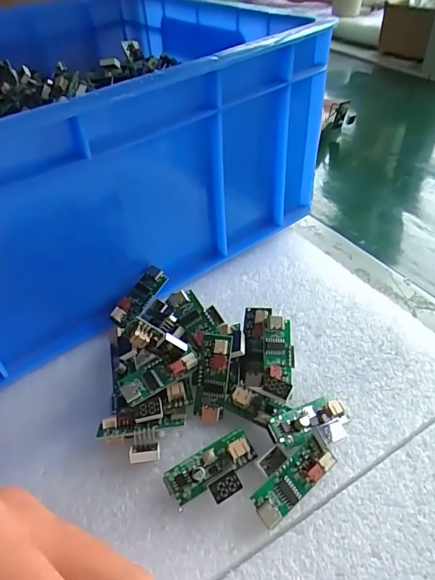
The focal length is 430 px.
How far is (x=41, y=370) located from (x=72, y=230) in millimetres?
75

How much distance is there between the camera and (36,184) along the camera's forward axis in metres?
0.178

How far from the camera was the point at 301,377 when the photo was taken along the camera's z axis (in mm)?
213

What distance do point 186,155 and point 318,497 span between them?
0.565 ft

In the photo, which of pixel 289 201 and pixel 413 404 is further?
pixel 289 201

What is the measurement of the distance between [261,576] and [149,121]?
0.186m

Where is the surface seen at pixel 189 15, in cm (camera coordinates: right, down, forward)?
(-2.2, -21.3, 32.9)

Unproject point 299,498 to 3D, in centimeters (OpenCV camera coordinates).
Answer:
(3.2, 8.2, 16.6)

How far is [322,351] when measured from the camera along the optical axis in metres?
0.224

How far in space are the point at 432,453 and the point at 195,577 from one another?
0.353ft

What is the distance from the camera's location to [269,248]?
0.288 metres

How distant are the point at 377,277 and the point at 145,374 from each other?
198 millimetres

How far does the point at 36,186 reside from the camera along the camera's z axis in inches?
7.03

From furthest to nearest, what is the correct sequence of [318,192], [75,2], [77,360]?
[318,192] > [75,2] > [77,360]

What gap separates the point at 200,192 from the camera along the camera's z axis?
25.3 centimetres

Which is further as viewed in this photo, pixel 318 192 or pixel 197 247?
pixel 318 192

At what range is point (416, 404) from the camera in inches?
7.71

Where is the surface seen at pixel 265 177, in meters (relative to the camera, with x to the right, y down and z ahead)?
(0.031, -0.074, 0.280)

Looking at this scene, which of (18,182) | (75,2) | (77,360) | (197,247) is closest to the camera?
(18,182)

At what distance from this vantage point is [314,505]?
16.7cm

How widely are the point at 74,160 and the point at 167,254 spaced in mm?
101

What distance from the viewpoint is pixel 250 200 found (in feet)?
0.939
